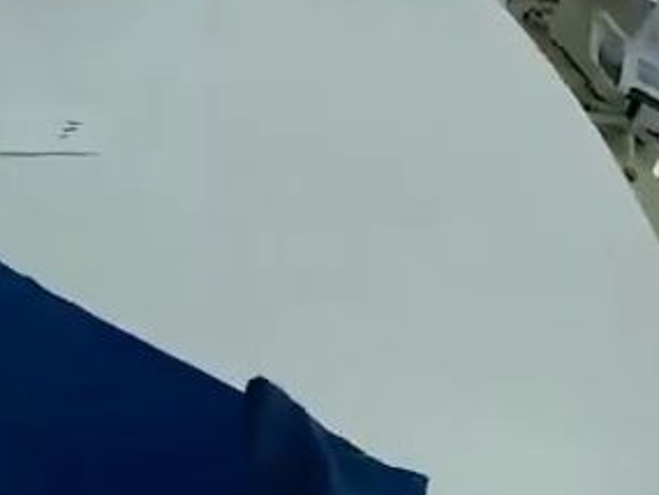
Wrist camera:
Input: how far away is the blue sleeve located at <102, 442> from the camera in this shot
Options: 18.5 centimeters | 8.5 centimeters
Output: 18.5 centimeters
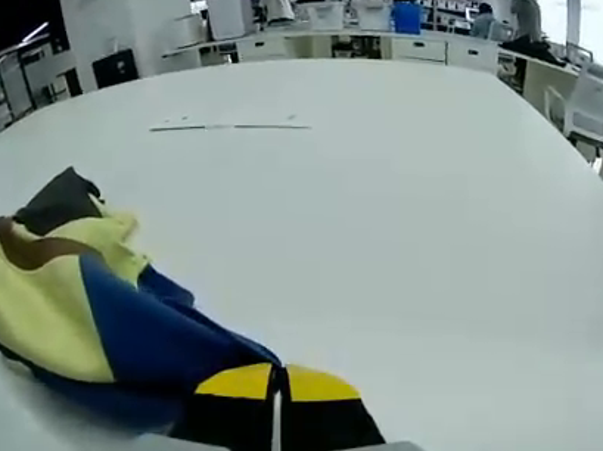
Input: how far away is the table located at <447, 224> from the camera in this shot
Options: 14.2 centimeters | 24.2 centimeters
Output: 24.2 centimeters
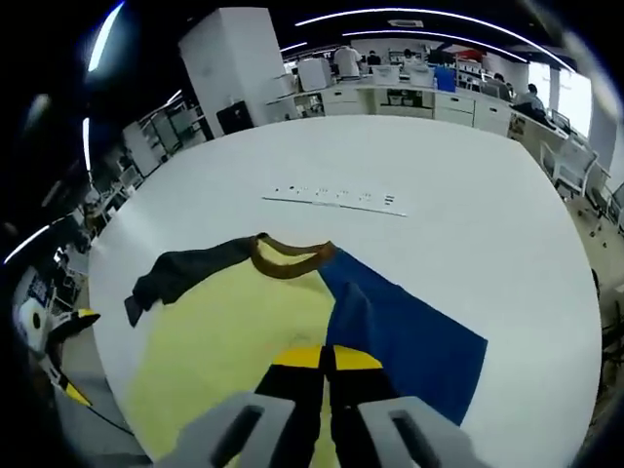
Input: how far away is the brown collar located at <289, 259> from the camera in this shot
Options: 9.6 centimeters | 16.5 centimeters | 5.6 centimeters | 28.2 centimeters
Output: 28.2 centimeters
